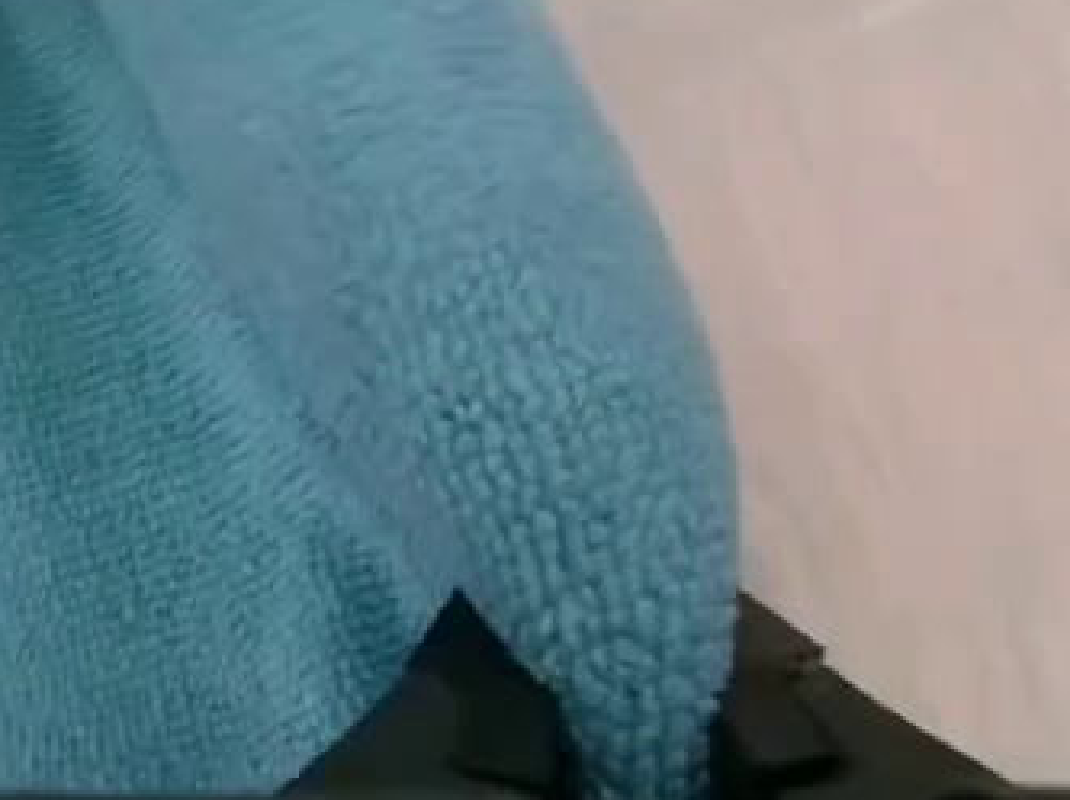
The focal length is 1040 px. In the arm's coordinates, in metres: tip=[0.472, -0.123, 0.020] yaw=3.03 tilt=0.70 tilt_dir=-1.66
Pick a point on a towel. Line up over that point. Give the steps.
Towel: pixel (624, 727)
Going straight down, the gripper lands at: (583, 595)
Offset right in the picture ≈ 0.001 m
Offset up in the picture ≈ -0.016 m
Picture right, in the arm's axes = (cos(yaw), sin(yaw)) = (cos(3.03), sin(3.03)) = (-0.994, 0.111)
Picture up, in the arm's axes = (-sin(yaw), cos(yaw)) = (-0.111, -0.994)
Move = offset right × picture right + offset up × picture up = 0.001 × (-0.994, 0.111) + (-0.016) × (-0.111, -0.994) = (0.001, 0.016) m
New position = tip + move = (0.472, -0.123) + (0.001, 0.016) = (0.473, -0.107) m
Length of the move = √(0.001² + 0.016²) = 0.016 m
Lined up before the move (within 0.02 m)? 0.016 < 0.02, so yes
